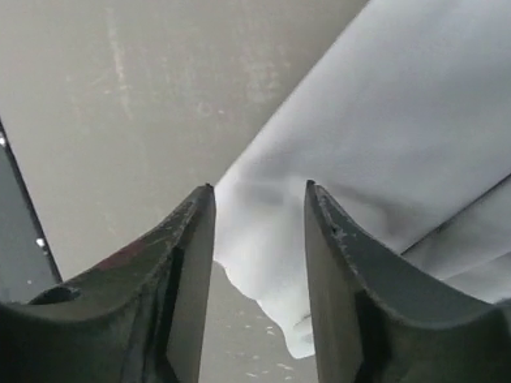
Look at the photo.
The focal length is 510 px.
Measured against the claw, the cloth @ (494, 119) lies right.
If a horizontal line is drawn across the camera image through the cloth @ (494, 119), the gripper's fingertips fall below it.
